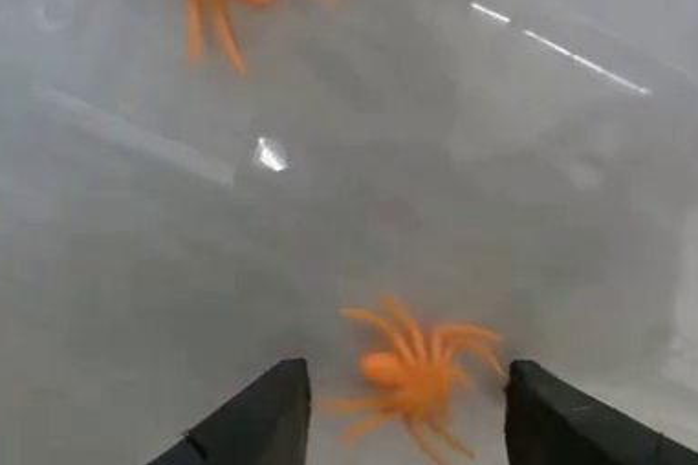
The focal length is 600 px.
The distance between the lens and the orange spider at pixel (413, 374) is 111 millimeters.
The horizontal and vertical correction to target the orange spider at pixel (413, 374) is 1 millimeter to the left and 3 millimeters up.
